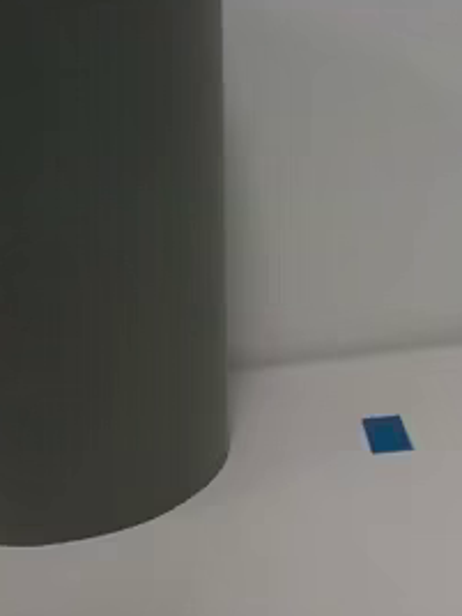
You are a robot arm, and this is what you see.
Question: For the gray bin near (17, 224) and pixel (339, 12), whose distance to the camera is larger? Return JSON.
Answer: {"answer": "pixel (339, 12)"}

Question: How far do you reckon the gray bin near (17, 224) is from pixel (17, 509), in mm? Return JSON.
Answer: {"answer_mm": 120}

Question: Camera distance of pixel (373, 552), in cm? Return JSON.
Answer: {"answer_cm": 34.3}

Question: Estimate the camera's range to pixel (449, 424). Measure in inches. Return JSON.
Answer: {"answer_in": 17.3}

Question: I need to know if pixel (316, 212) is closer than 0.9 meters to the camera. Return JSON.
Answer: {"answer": true}

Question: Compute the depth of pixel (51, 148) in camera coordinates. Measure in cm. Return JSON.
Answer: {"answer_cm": 31.1}

